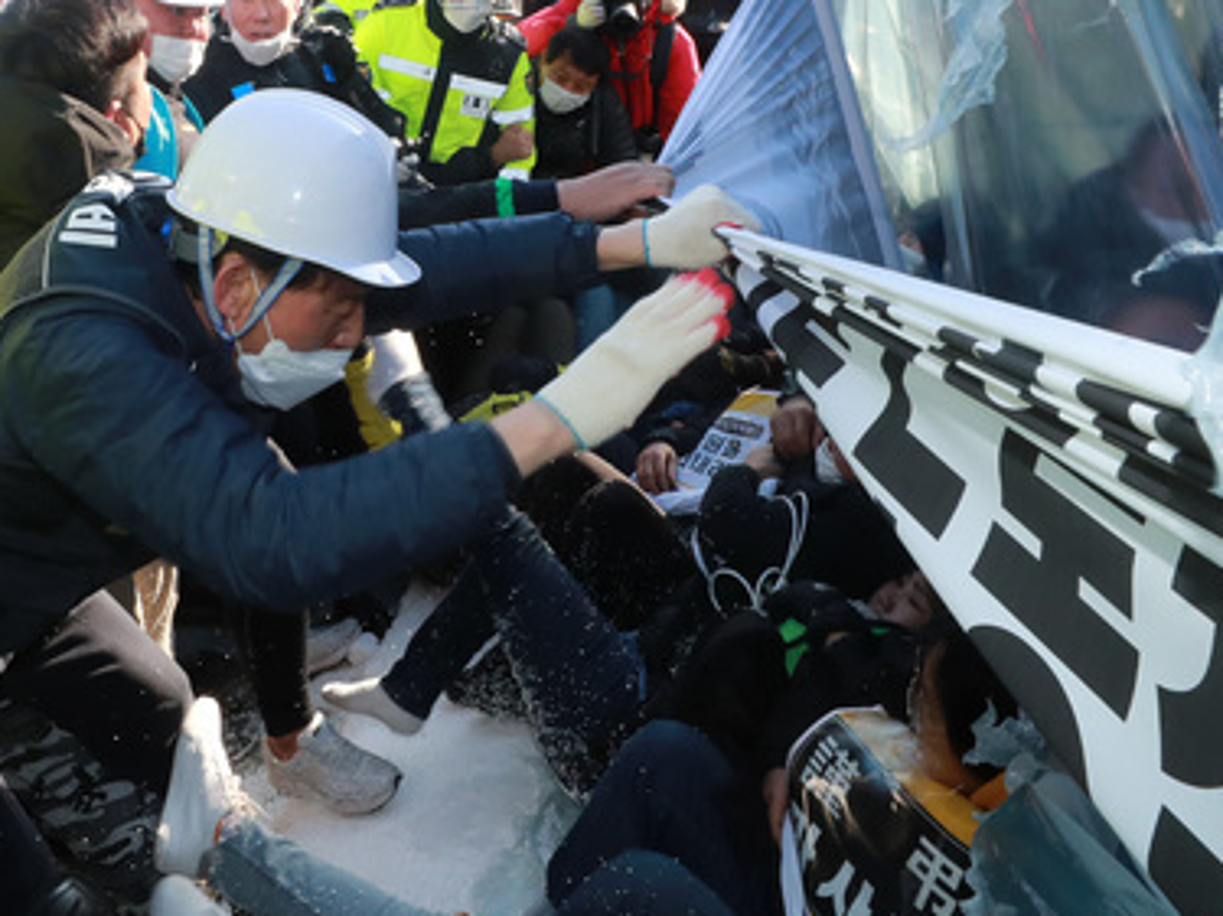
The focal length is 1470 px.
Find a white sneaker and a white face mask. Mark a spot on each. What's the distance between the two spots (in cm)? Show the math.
White sneaker: at (200, 793), depth ≈ 168.1 cm
White face mask: at (278, 356), depth ≈ 163.6 cm
Difference across the image ≈ 51.0 cm
Depth difference = 168.1 - 163.6 = 4.5 cm
Straight-line distance = sqrt(difference across the image^2 + depth difference^2) = sqrt(51.0^2 + 4.5^2) = 51.2 cm
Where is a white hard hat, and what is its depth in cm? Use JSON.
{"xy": [298, 184], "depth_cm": 160.7}
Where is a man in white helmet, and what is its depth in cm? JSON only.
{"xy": [203, 386], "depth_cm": 148.2}
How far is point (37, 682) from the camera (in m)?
1.779
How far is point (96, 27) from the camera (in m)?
2.110
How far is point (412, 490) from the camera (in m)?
1.393
